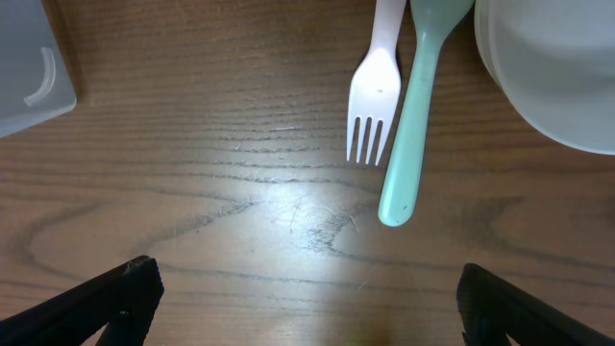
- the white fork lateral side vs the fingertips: right
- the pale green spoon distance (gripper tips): 5 inches
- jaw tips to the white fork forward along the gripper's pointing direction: 4 inches
